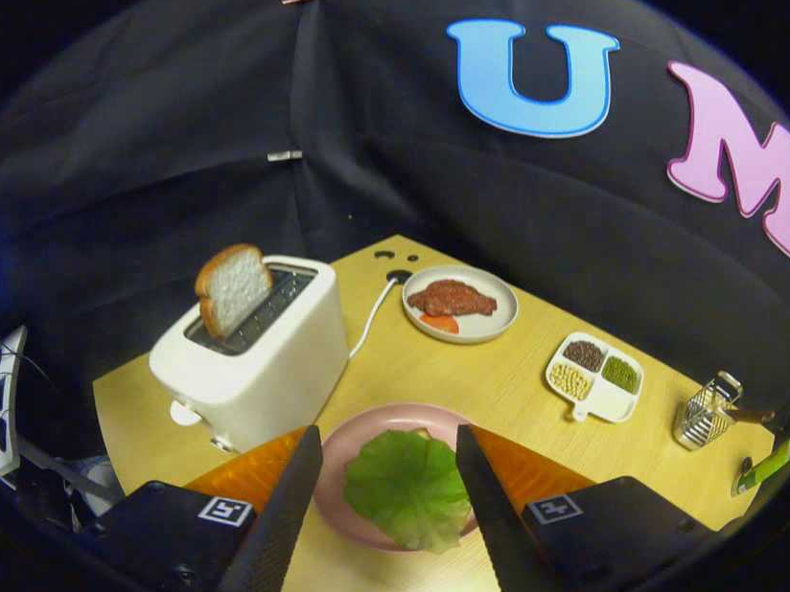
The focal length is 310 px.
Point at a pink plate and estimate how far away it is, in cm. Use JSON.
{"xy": [372, 427], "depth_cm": 32.5}
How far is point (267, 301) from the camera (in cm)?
30.1
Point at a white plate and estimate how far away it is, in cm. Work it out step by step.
Location: (487, 325)
Opposite edges: (403, 304), (518, 304)
Apparent size = 518 - 403 = 115 px
Real size ≈ 20.6 cm
Depth = focal length * real size / apparent size = 310 * 20.6 / 115 = 55.5 cm
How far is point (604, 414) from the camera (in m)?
0.340
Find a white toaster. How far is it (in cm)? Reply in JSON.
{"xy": [257, 363], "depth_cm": 23.2}
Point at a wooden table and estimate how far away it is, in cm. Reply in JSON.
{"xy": [444, 368], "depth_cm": 44.2}
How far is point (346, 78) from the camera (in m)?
0.599
